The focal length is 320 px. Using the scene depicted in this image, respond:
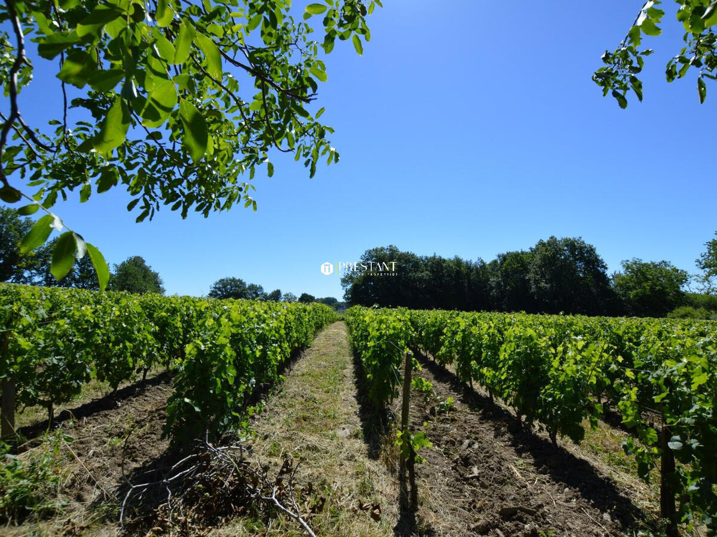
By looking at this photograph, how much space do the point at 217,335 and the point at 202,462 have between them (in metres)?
1.69

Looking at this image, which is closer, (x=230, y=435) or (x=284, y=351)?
(x=230, y=435)

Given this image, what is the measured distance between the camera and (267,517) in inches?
121

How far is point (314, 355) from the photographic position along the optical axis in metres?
12.8

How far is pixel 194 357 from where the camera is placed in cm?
425

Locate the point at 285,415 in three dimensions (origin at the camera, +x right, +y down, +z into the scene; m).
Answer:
(-1.35, 2.72, 5.87)

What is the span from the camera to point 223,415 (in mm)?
4238

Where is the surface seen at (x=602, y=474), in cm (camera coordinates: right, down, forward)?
(330, 278, 430)

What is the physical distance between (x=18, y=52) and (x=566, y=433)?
19.8 ft

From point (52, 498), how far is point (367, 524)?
10.1 ft

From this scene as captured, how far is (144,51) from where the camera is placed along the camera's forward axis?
2.64 feet

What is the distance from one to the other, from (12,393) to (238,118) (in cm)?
442

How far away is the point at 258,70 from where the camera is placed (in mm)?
1711

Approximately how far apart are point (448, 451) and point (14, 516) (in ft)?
16.1

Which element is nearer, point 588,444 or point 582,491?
point 582,491

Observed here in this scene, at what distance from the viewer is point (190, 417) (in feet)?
13.0

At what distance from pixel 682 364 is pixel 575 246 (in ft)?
186

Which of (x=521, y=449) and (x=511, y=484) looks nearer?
(x=511, y=484)

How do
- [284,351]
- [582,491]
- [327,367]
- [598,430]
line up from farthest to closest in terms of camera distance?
[327,367] > [284,351] > [598,430] > [582,491]

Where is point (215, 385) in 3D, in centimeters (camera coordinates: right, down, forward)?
(-184, 151, 409)

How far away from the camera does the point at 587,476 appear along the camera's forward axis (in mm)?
4180

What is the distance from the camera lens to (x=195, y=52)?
1957 millimetres

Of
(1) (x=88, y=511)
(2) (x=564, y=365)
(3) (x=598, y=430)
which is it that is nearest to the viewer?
(1) (x=88, y=511)
